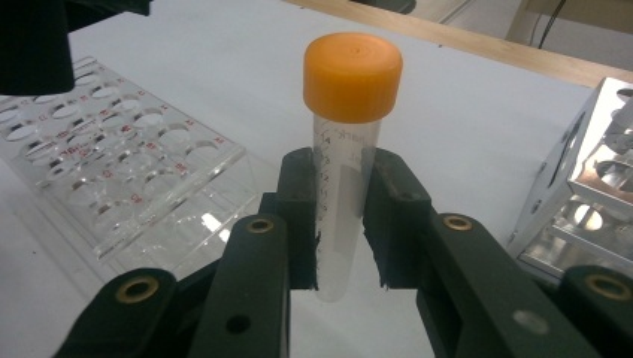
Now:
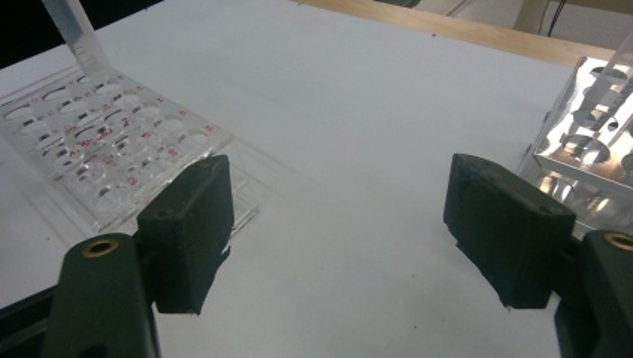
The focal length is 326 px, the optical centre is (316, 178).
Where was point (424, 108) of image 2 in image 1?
[434, 121]
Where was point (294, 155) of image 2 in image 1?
hidden
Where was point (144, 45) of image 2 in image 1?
[139, 44]
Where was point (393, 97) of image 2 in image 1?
[402, 109]
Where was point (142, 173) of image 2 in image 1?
[147, 190]
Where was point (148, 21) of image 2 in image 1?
[144, 19]
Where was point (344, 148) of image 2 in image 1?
hidden
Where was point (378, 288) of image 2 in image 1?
[395, 314]
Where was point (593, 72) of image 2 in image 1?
[620, 94]
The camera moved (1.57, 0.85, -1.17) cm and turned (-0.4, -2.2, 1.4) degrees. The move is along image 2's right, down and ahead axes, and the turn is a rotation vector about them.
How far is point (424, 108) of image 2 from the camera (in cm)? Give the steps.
Match in image 1: (434, 121)
Lens distortion: small
Corrected for the turn = (434, 121) rotated by (0.4, 2.2, -1.4) degrees = (447, 115)
Shift in x = 447 - 424 = 23 px
Pixels from centre = 447 - 316 = 131 px
Depth = (focal length * move right - pixels from centre * move ahead) / shift = (326 * 1.57 - 131 * (-1.17)) / 23 = (511.82 - (-153.27)) / 23 = 665.09 / 23 = 28.9 cm
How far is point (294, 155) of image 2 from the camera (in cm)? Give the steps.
Match in image 1: hidden, so can't triangulate
Depth by eye ~ 26.2 cm
